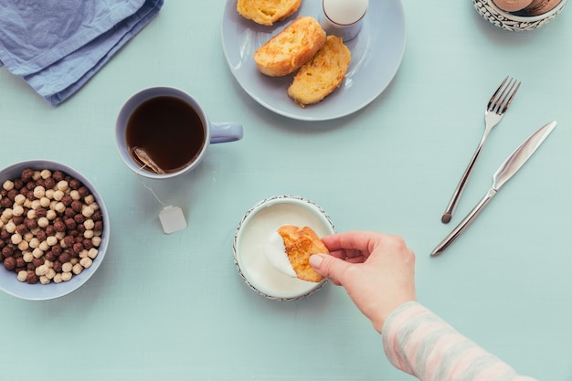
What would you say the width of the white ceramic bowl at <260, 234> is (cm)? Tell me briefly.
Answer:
The width across the white ceramic bowl at <260, 234> works out to 11.9 cm.
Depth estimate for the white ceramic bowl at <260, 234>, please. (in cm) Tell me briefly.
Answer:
The white ceramic bowl at <260, 234> lies at roughly 99.2 cm from the camera.
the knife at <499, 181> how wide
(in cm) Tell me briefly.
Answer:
The knife at <499, 181> has a width of 1.7 cm.
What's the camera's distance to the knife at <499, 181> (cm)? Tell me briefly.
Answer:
From the viewpoint of this photo, the knife at <499, 181> is 102.0 cm away.
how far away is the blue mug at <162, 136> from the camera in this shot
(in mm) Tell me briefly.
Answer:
The estimated depth of the blue mug at <162, 136> from the camera is 968 mm.
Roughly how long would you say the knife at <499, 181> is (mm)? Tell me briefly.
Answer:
In real life, the knife at <499, 181> is about 213 mm long.
